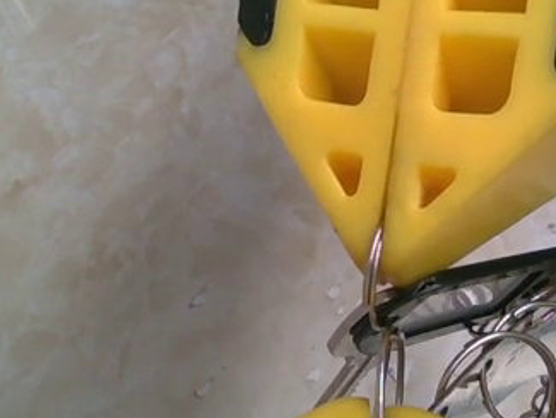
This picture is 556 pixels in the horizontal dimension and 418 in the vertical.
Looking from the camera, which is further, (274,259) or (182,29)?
(182,29)

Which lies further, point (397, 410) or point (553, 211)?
point (553, 211)

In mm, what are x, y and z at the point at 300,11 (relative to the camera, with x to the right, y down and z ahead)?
(3, -27, 93)

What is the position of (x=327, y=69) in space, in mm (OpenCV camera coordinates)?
(7, -21, 99)

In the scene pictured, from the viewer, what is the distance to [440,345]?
1.090 ft

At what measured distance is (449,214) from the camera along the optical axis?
0.087 m

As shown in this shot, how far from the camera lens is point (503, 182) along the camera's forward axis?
8.7cm

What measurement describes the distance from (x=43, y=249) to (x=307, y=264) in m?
0.155

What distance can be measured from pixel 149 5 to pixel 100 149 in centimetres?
15.3

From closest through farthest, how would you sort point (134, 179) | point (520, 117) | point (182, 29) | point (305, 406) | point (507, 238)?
1. point (520, 117)
2. point (305, 406)
3. point (507, 238)
4. point (134, 179)
5. point (182, 29)

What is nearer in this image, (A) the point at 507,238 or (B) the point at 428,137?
(B) the point at 428,137

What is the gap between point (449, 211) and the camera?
0.284ft

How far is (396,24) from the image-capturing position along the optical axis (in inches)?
3.47

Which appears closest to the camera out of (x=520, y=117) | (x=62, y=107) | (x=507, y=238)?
(x=520, y=117)

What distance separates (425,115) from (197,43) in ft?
1.455

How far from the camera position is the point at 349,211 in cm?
9.1

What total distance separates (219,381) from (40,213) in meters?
0.166

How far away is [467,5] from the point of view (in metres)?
0.090

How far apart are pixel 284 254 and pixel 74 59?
247 mm

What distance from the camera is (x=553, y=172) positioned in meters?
0.094

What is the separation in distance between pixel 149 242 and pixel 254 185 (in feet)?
0.227

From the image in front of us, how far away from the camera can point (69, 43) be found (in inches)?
20.95

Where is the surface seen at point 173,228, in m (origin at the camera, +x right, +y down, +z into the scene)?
(-0.060, 0.011, 0.406)
